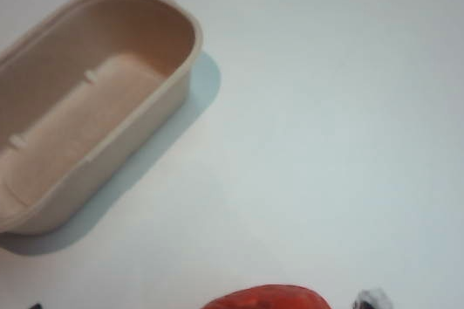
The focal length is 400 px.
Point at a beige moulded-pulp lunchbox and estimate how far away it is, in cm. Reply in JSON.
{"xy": [58, 112], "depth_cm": 29.3}
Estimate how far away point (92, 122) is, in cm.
28.5
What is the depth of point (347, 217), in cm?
23.2
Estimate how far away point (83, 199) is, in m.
0.24
